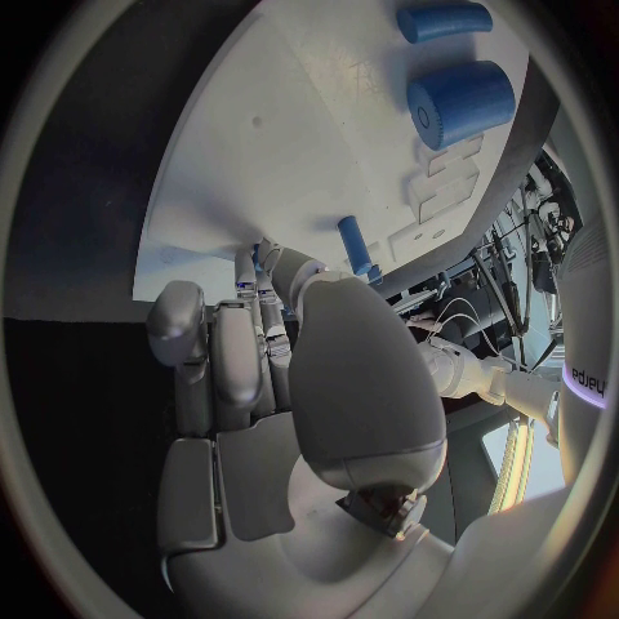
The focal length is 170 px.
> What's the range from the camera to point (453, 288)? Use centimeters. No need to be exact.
around 127 cm
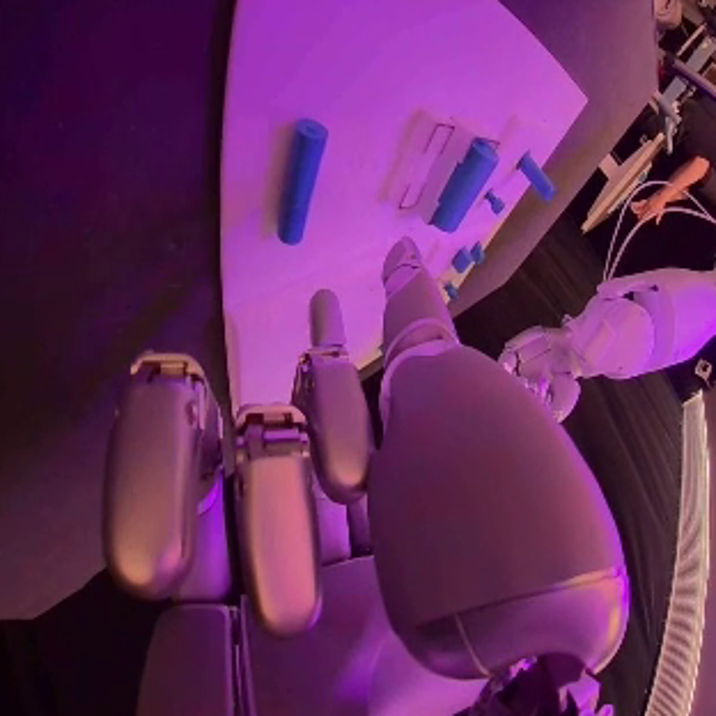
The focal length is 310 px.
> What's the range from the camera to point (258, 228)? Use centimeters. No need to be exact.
around 15 cm
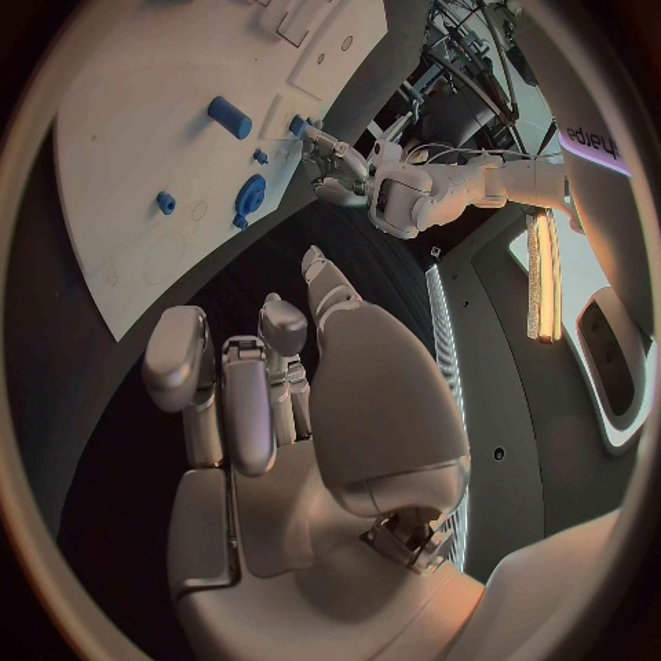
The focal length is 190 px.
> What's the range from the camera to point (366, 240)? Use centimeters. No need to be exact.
around 164 cm
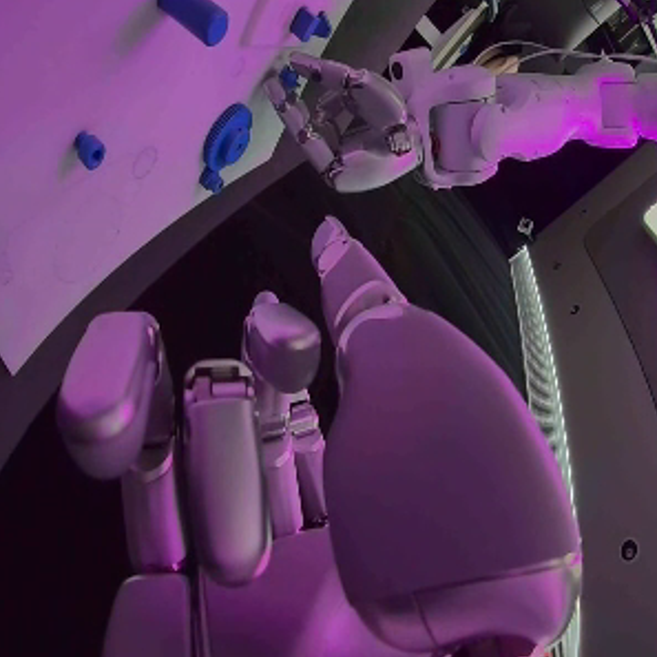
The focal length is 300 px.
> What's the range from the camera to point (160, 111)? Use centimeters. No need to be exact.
around 17 cm
